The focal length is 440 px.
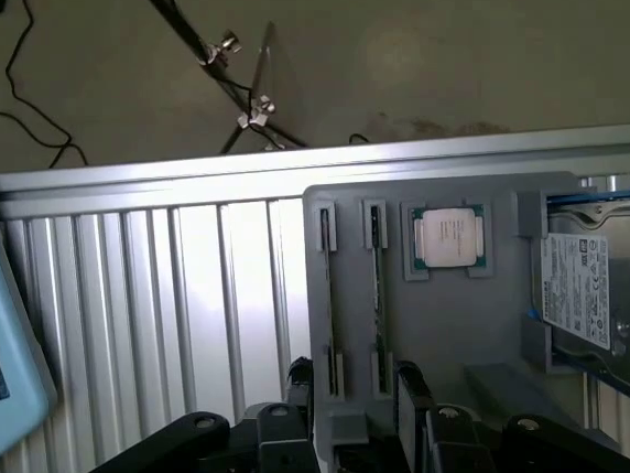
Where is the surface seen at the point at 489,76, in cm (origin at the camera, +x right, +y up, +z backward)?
(48.5, 44.4, -120.6)

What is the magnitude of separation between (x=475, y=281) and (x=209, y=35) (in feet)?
3.81

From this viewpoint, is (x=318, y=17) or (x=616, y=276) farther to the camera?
(x=318, y=17)

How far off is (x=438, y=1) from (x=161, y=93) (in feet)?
2.69

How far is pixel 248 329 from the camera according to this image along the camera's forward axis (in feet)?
1.12

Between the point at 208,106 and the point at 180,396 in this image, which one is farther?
the point at 208,106

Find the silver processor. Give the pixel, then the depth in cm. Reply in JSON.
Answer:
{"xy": [451, 236], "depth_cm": 31.1}

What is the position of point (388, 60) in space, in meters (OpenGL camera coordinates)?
(0.204, 0.492, -1.214)

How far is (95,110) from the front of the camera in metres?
1.24

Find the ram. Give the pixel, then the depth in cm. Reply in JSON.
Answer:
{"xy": [376, 294], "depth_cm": 31.8}

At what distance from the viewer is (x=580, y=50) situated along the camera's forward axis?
3.927 feet

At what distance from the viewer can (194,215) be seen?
340 mm

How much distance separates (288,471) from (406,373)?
68mm

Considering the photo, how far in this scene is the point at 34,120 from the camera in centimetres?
124.3

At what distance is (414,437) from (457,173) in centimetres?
25.4

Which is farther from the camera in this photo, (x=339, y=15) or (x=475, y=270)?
(x=339, y=15)

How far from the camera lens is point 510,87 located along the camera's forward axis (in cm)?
120.3

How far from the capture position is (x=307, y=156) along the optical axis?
33.4cm

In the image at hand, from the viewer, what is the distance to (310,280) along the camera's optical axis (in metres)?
0.32
